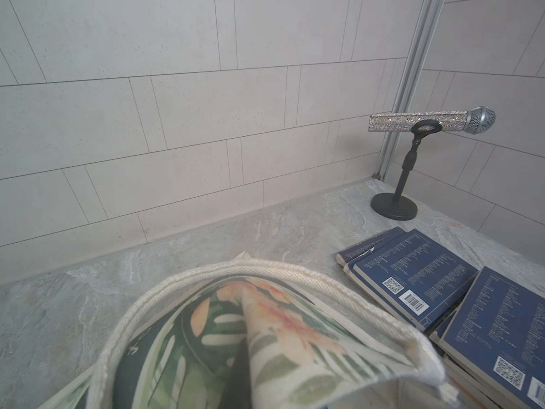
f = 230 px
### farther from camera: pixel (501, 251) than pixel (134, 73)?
Yes

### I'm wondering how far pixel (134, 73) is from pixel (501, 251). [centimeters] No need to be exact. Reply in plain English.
It comes to 82 centimetres.

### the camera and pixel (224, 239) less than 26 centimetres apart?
No

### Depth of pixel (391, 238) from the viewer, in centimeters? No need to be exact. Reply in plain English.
I'd say 52 centimetres.

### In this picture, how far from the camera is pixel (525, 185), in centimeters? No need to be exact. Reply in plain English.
Around 56 centimetres.

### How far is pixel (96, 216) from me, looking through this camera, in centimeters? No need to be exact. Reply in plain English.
Around 47 centimetres.

